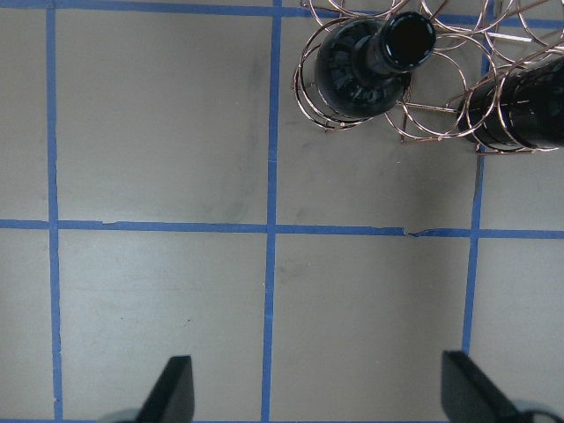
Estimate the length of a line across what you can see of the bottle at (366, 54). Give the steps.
Physical span ≈ 6.6 cm
Endpoints: (332, 31), (408, 83)
Span in pixels = sqrt((408 - 332)^2 + (83 - 31)^2) = 92 px
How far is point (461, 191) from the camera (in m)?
0.469
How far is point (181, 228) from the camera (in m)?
0.462
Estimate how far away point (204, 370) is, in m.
0.480
